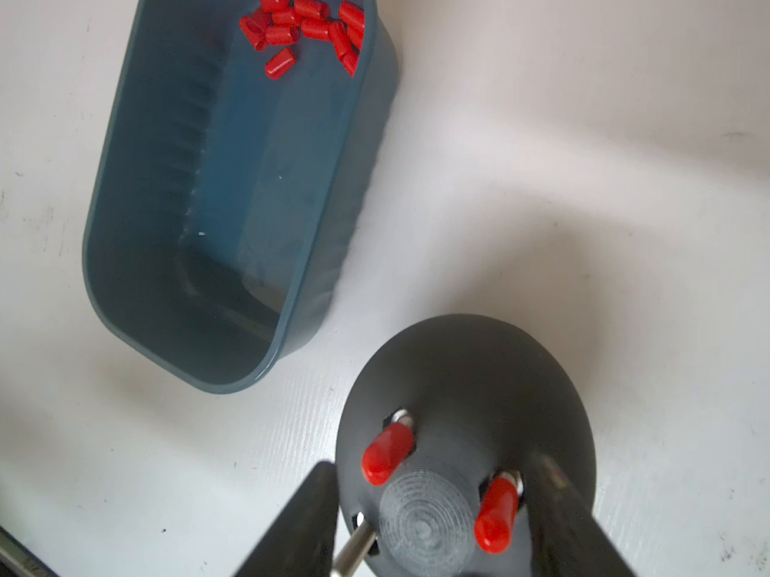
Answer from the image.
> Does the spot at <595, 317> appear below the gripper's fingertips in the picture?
No.
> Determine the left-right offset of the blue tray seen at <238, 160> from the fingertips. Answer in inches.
5.9 inches to the left to line up with the blue tray seen at <238, 160>.
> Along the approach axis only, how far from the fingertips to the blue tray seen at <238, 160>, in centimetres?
24.3 centimetres in the pointing direction.
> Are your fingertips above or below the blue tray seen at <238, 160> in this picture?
The fingertips appear below the blue tray seen at <238, 160> in the picture.
